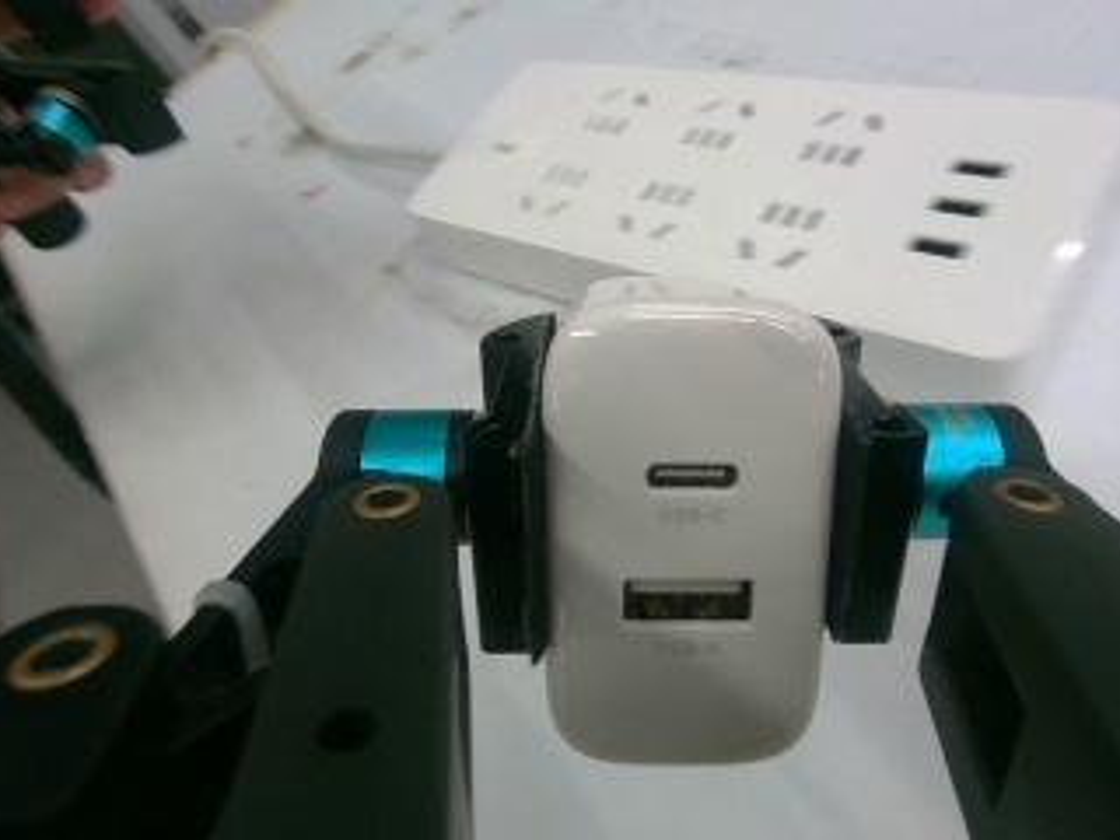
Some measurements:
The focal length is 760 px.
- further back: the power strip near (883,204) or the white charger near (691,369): power strip
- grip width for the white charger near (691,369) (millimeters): 34
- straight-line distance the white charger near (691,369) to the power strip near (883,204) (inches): 5.4
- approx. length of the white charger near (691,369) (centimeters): 6.3
